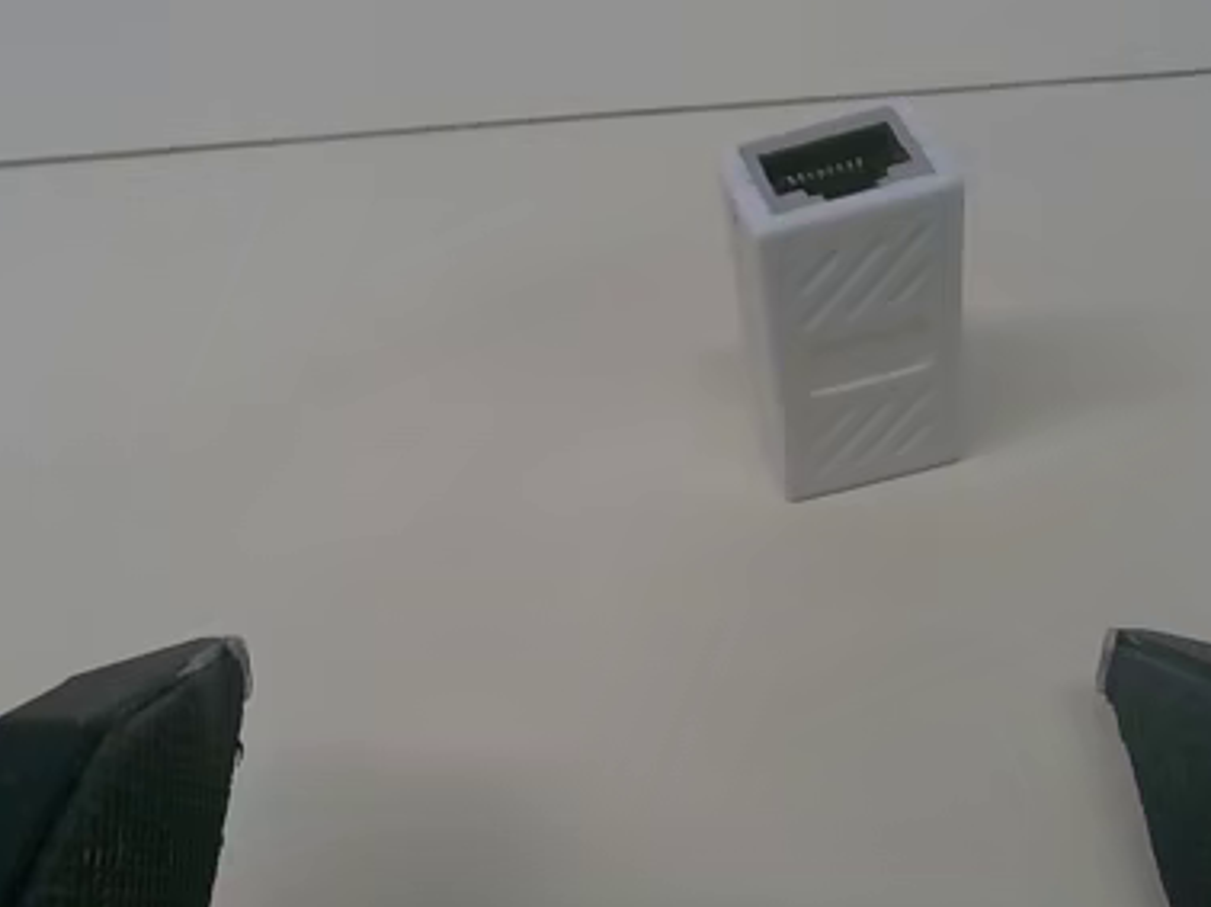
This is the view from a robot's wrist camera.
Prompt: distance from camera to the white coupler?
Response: 0.131 m

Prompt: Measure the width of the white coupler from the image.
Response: 0.021 m

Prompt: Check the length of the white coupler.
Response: 0.041 m

